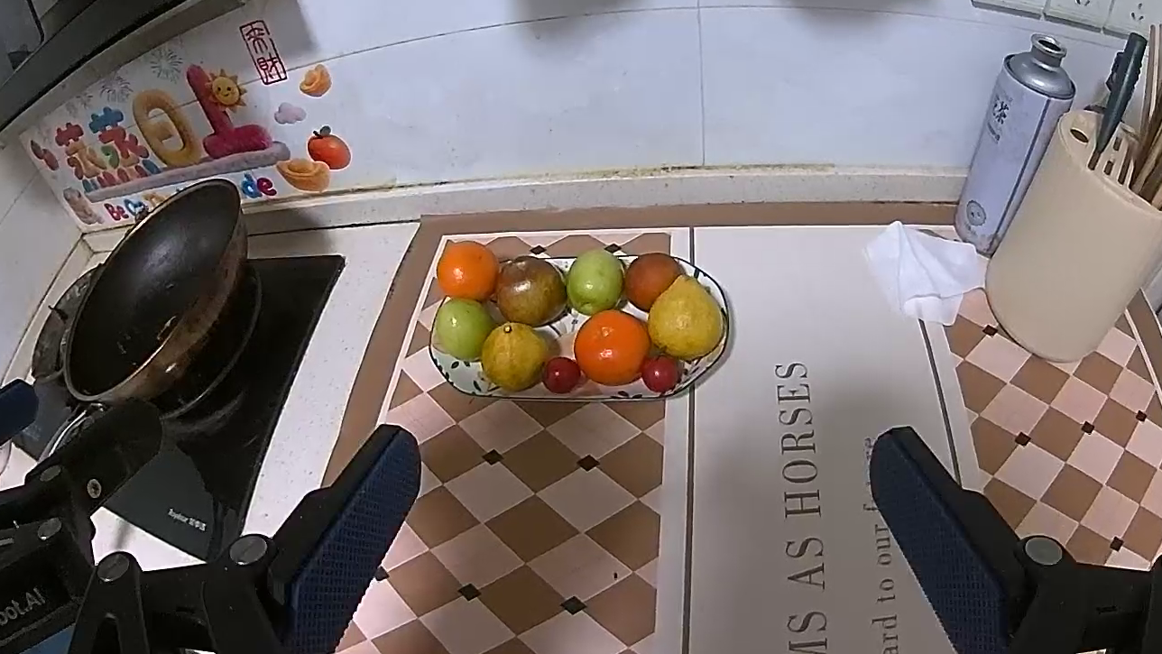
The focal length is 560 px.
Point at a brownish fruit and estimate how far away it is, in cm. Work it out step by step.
Position in the image: (654, 272)
Endpoints: (628, 299), (668, 255)
Size in the image = √((668 - 628)² + (299 - 255)²) = 59 px
True size ≈ 5.3 cm
Distance from the camera = focal length · true size / size in the image = 560 · 5.3 / 59 = 50.3 cm
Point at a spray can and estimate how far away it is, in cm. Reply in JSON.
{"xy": [1035, 89], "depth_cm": 39.6}
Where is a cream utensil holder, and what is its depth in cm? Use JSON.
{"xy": [1080, 248], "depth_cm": 36.1}
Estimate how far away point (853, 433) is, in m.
0.431
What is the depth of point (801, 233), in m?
0.587
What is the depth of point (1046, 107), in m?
0.395
